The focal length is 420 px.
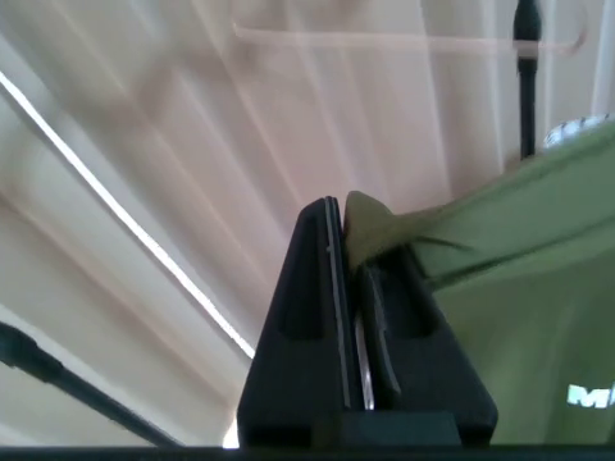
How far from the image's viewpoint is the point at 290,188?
821mm

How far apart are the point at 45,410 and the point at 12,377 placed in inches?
4.40

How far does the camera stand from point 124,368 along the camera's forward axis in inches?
33.18

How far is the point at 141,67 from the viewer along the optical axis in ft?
1.88

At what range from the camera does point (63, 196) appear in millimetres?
609

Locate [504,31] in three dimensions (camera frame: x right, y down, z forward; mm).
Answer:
(390, -397, 830)

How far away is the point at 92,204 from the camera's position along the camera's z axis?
0.62m

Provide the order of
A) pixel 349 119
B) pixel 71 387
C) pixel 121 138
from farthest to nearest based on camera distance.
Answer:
pixel 349 119 > pixel 121 138 > pixel 71 387

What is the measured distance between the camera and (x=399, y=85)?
79.1 cm

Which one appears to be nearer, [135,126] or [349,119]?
[135,126]

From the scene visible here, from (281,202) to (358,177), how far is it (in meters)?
0.18

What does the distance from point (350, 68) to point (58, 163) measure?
481 mm

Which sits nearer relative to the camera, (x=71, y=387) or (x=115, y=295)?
(x=71, y=387)

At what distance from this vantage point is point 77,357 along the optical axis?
758 millimetres

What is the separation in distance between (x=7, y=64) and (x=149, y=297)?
1.438 feet

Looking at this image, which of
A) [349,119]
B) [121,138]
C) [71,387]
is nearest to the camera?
[71,387]

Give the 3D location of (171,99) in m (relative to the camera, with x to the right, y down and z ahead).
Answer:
(-0.199, -0.191, 0.610)

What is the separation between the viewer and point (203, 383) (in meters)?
1.02

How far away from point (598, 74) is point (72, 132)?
4.023ft

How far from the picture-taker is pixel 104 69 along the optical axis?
0.56 m

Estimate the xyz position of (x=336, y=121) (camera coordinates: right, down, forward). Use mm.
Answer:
(50, -196, 751)

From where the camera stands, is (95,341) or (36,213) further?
(95,341)

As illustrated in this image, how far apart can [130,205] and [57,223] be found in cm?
11.8
